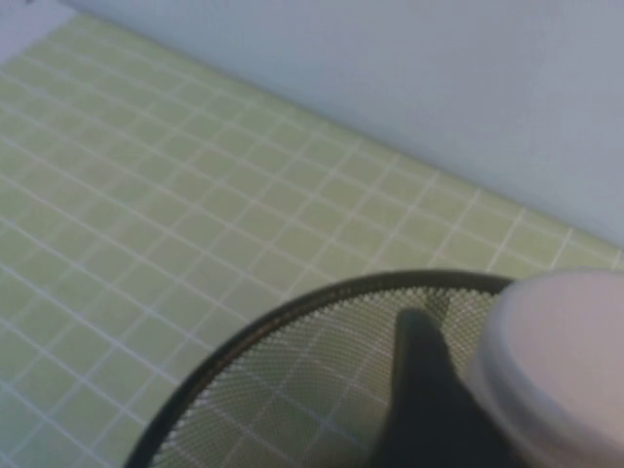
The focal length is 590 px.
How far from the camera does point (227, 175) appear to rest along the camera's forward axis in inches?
29.68

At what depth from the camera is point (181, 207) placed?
0.76 meters

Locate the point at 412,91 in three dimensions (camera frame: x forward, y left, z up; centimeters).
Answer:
(59.4, -10.3, 15.6)

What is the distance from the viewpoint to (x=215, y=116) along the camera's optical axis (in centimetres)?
84.5

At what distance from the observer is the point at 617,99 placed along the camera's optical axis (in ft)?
1.53

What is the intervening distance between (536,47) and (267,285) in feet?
1.22

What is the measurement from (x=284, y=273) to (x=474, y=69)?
12.15 inches

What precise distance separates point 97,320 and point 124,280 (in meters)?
0.06

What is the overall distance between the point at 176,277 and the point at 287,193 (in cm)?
16.5

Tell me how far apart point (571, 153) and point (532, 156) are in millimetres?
38

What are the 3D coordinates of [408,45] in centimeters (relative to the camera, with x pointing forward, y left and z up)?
(56.1, -9.2, 19.0)

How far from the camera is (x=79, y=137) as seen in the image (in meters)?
0.81

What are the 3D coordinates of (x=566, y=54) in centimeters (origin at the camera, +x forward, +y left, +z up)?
(47.0, -20.2, 15.2)

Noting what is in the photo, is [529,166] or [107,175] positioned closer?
[529,166]

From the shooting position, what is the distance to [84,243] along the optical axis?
2.422 ft

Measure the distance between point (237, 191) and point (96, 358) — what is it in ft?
0.85

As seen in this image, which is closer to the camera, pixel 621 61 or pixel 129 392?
pixel 621 61

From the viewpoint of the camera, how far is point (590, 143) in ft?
1.67

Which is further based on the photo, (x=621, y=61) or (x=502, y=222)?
(x=502, y=222)

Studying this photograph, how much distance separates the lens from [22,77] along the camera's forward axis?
907mm

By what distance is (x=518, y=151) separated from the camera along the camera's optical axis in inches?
22.28
